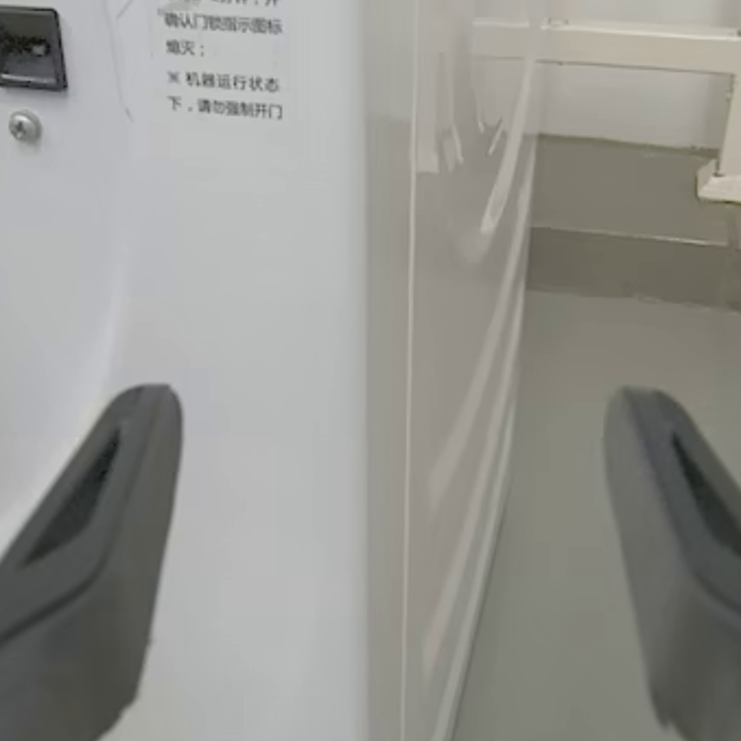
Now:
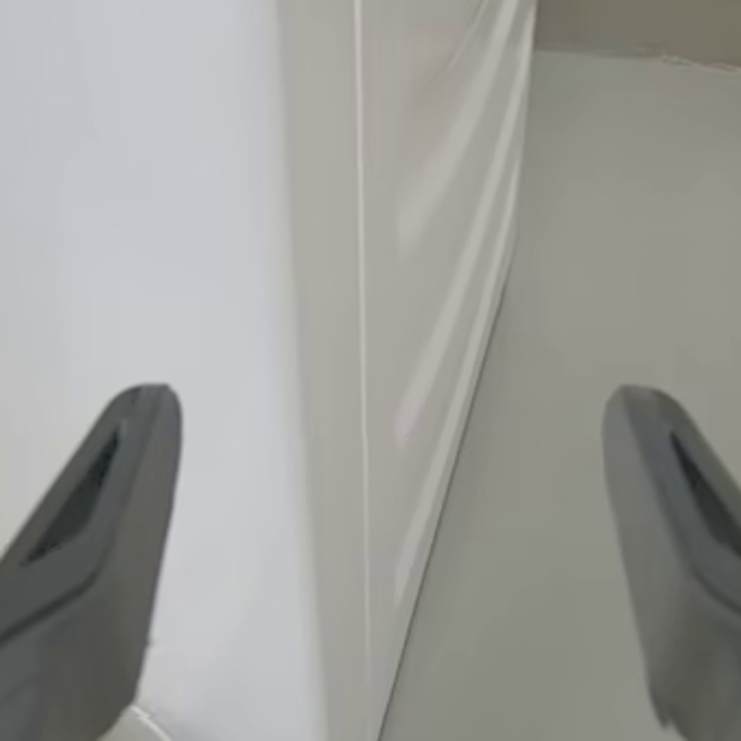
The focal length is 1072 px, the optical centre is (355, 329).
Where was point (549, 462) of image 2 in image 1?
[550, 678]
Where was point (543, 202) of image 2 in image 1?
[536, 433]
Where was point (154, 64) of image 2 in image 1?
[279, 421]
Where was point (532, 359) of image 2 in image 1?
[531, 581]
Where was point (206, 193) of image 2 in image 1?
[308, 503]
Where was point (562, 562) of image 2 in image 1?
out of view
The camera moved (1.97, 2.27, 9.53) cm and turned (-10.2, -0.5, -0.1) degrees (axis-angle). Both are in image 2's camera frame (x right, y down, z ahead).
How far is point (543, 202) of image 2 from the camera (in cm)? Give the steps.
Same point in image 1: (536, 433)
Lens distortion: small
Corrected for the turn = (536, 433) rotated by (10.2, 0.5, 0.1) degrees = (545, 242)
Shift in y = 242 - 202 = 40 px
Pixels from centre = 242 - 329 = -87 px
Depth = (focal length * move down - pixels from centre * move ahead) / shift = (1072 * 2.27 - (-87) * 9.53) / 40 = (2433.44 - (-829.11)) / 40 = 3262.55 / 40 = 81.6 cm
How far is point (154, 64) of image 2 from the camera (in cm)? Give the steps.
Same point in image 1: (279, 421)
Lens distortion: small
Corrected for the turn = (279, 421) rotated by (10.2, 0.5, 0.1) degrees = (288, 230)
Shift in y = 230 - 64 = 166 px
Pixels from centre = 230 - 329 = -99 px
Depth = (focal length * move down - pixels from centre * move ahead) / shift = (1072 * 2.27 - (-99) * 9.53) / 166 = (2433.44 - (-943.47)) / 166 = 3376.91 / 166 = 20.3 cm
